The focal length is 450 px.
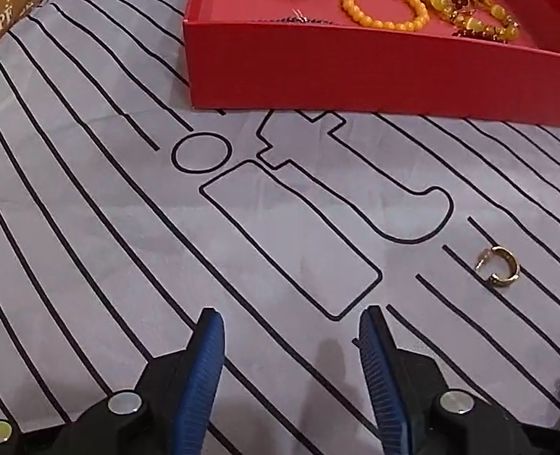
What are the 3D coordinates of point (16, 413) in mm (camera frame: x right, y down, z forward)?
(-92, 66, 126)

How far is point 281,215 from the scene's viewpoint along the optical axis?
6.92 inches

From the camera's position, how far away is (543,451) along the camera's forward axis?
65mm

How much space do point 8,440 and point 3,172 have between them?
0.150m

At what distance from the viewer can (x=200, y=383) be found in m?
0.094

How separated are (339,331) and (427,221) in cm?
6.1

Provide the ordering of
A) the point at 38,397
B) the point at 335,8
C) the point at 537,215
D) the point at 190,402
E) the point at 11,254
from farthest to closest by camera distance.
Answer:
the point at 335,8, the point at 537,215, the point at 11,254, the point at 38,397, the point at 190,402

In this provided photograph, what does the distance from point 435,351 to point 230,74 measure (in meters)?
0.141

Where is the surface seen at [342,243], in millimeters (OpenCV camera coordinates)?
(24, 6, 171)

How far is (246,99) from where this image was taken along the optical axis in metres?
0.200

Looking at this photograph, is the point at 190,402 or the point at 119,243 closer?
the point at 190,402

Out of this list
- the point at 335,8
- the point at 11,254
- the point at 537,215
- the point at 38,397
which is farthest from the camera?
the point at 335,8

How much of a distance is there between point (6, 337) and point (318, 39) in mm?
169

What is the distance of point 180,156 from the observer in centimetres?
18.8

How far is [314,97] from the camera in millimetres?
200

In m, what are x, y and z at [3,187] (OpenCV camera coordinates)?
(-0.124, -0.016, 0.172)

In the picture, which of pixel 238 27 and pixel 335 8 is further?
pixel 335 8

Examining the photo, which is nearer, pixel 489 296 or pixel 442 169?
pixel 489 296

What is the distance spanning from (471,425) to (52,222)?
0.164 m

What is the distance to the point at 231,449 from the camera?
0.425ft

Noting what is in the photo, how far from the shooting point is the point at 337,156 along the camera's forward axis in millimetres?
194

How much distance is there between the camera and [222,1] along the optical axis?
0.258 m

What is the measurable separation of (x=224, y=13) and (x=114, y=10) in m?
0.073
